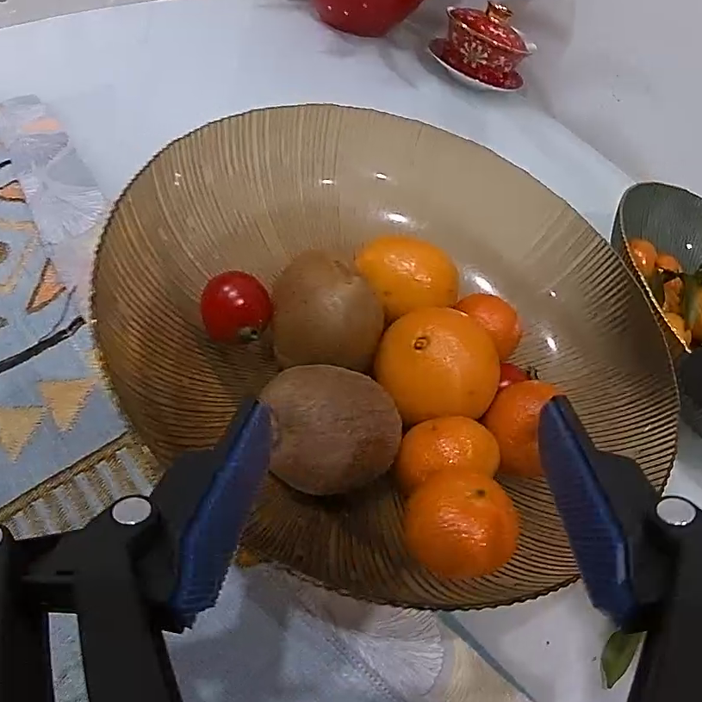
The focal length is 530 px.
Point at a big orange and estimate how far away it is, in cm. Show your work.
Location: (437, 364)
Opposite edges: (374, 370), (500, 357)
Apparent size = sqrt((500 - 374)**2 + (370 - 357)**2) = 127 px
Real size ~ 5.6 cm
Depth = focal length * real size / apparent size = 530 * 5.6 / 127 = 23.4 cm
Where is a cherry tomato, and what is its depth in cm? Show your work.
Location: (234, 307)
Opposite edges: (236, 270), (236, 342)
Apparent size = 342 - 270 = 72 px
Real size ~ 3.2 cm
Depth = focal length * real size / apparent size = 530 * 3.2 / 72 = 23.6 cm
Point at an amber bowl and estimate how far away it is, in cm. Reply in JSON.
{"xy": [246, 170], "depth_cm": 26.8}
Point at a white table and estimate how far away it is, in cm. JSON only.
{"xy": [196, 59], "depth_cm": 43.1}
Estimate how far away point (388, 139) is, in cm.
31.4
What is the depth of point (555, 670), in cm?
18.4
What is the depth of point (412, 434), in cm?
21.1
